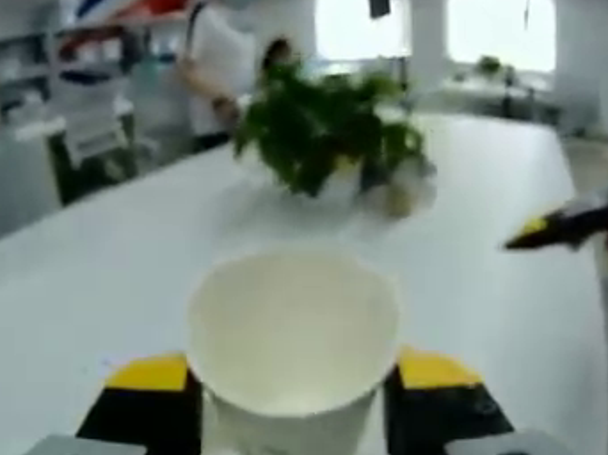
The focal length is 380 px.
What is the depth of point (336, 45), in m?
5.845
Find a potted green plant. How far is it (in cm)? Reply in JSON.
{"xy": [336, 127], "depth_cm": 65.8}
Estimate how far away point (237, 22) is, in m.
1.444
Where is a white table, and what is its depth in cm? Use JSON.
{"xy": [31, 343], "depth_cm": 43.2}
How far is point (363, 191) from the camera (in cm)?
86.0
